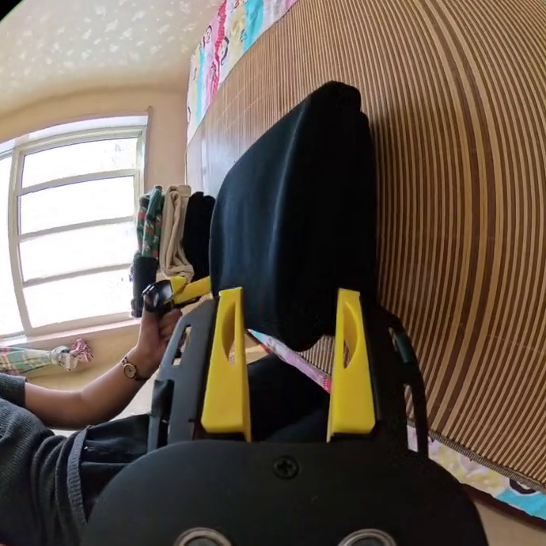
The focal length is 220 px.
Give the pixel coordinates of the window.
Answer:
[57, 226]

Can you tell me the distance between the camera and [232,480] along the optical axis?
0.037 m

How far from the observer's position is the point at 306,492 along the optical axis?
0.034m

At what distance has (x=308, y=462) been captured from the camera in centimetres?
4.0

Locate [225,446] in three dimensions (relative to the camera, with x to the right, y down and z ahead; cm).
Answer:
(-1.3, 4.3, 4.5)

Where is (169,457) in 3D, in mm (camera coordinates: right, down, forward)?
(-28, 46, 41)

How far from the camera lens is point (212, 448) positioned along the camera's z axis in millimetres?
44

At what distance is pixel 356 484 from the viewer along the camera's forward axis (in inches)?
1.33

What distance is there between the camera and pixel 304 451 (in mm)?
43

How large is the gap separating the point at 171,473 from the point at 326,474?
0.038 meters

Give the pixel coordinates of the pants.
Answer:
[298, 210]

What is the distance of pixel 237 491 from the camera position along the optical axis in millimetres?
34

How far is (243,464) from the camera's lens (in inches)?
1.59
